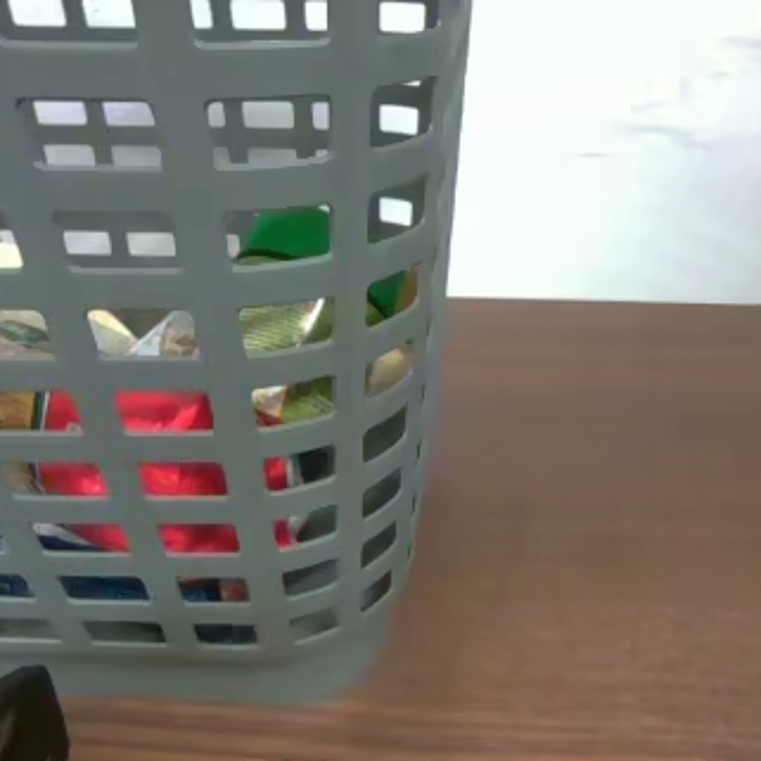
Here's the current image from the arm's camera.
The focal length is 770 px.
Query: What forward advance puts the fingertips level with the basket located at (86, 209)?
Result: 9.3 cm.
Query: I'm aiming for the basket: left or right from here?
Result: Left.
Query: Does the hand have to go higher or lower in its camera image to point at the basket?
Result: Up.
